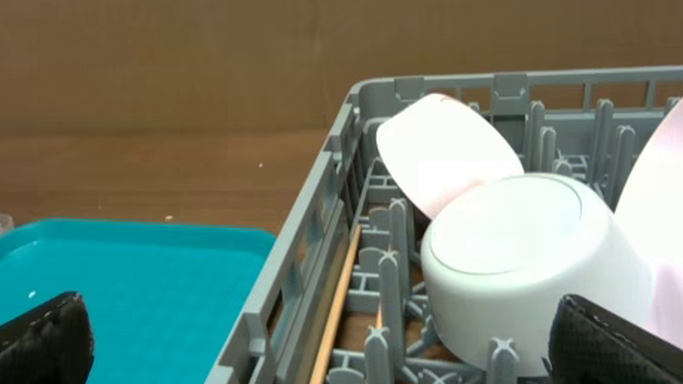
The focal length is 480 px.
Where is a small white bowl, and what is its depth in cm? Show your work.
Pixel: (526, 243)
Opposite edges: (435, 322), (614, 224)
Span in the image = sqrt((614 - 435)^2 + (322 - 224)^2) = 204 px
True span: about 10.0 cm
Depth = focal length * true span / span in the image = 480 * 10.0 / 204 = 23.5 cm
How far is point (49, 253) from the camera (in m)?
0.453
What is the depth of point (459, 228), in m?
0.249
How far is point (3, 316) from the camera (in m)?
0.380
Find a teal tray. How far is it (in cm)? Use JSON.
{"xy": [162, 277], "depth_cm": 40.1}
